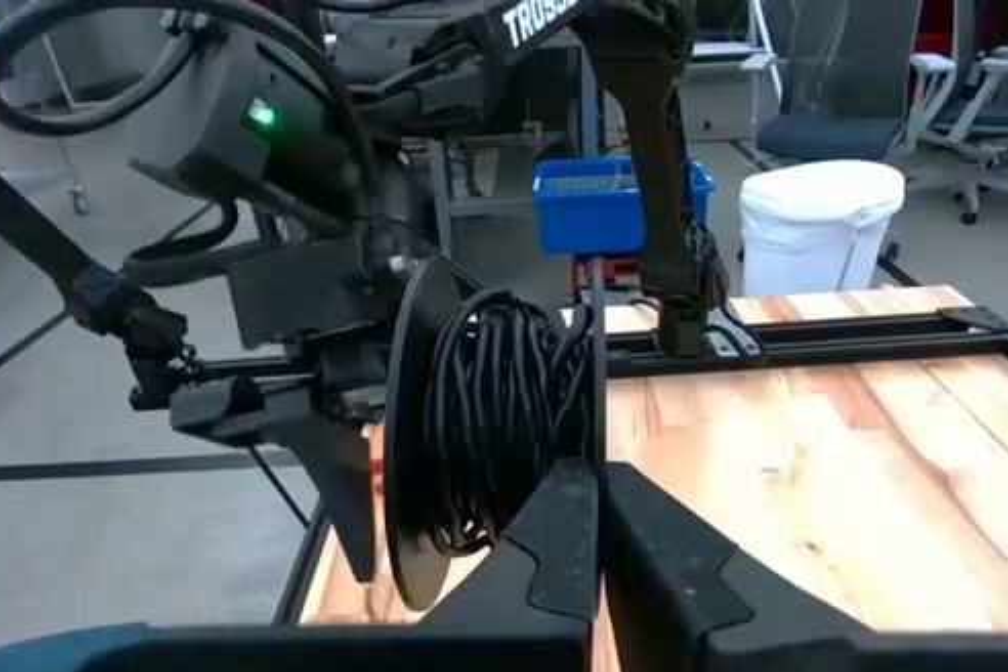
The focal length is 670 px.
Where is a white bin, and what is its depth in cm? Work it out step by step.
Pixel: (822, 205)
Edge pixels: (743, 231), (888, 223)
Apparent size = √((888 − 743)² + (231 − 223)²) = 145 px
Real size ≈ 38.2 cm
Depth = focal length × real size / apparent size = 670 × 38.2 / 145 = 176.5 cm
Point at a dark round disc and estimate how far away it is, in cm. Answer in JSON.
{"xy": [406, 543], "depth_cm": 12.5}
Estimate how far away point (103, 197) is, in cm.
419.5
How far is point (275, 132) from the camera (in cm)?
25.4
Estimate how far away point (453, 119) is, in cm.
33.2
